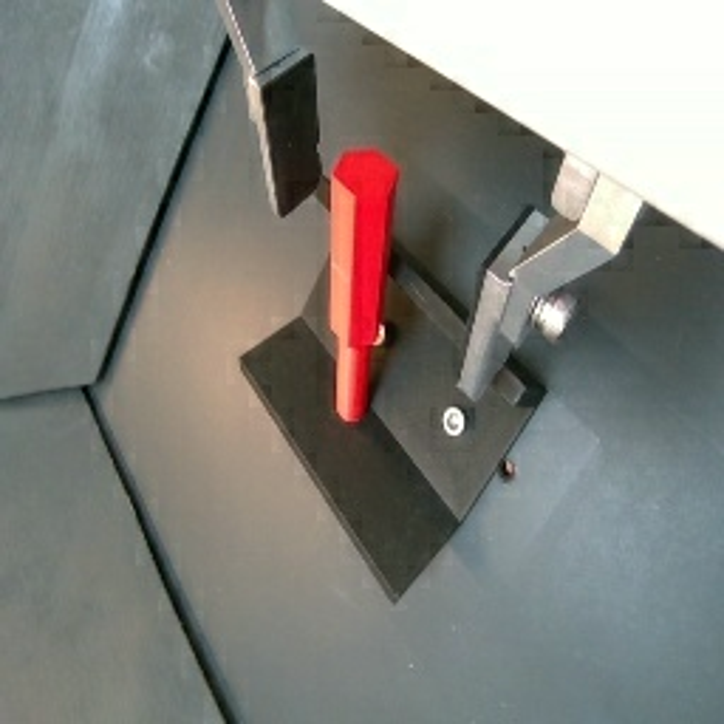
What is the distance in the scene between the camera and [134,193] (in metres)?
0.32

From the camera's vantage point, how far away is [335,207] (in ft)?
0.49

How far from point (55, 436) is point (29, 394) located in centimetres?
4.1

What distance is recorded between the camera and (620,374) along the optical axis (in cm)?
17.2

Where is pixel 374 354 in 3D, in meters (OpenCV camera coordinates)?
(0.011, -0.003, 0.223)

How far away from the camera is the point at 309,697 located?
0.24 metres

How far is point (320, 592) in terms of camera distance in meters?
0.24

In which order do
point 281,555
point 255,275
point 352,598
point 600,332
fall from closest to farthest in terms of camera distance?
point 600,332 → point 352,598 → point 281,555 → point 255,275

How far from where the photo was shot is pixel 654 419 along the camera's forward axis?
16.6cm

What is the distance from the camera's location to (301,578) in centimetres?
24.9

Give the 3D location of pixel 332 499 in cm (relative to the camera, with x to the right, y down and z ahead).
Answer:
(-0.9, 4.6, 19.5)

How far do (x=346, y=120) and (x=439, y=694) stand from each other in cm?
22.7

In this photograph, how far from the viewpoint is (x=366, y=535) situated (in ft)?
0.62

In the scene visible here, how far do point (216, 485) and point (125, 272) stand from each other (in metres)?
0.15

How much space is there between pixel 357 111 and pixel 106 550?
0.916 ft

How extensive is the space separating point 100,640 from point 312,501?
0.16m

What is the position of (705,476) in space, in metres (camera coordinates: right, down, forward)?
(0.126, 0.031, 0.157)

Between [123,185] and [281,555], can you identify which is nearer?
[281,555]

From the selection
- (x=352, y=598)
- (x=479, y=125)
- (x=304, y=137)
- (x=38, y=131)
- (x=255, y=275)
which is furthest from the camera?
(x=38, y=131)

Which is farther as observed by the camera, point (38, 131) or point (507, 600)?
point (38, 131)

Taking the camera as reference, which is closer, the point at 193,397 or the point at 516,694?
the point at 516,694

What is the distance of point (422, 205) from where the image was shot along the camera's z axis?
0.725 feet
